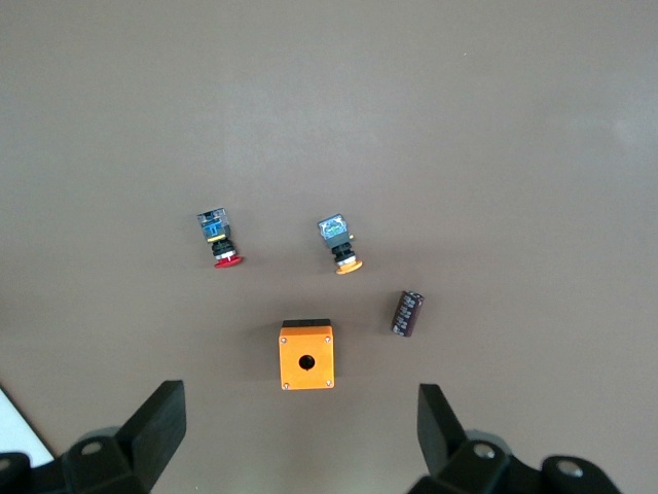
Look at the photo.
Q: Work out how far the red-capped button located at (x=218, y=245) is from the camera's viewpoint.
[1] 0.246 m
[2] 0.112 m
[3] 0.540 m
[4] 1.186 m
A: 3
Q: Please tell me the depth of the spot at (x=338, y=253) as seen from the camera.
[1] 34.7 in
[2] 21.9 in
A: 2
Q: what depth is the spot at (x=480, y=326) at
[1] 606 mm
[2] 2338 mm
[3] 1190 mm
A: 1
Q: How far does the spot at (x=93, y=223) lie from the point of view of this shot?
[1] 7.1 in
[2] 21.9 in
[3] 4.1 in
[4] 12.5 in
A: 2
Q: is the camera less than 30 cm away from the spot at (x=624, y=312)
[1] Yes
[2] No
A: 2
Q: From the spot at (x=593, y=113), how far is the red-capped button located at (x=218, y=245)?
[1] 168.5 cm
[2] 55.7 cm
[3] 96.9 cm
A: 2
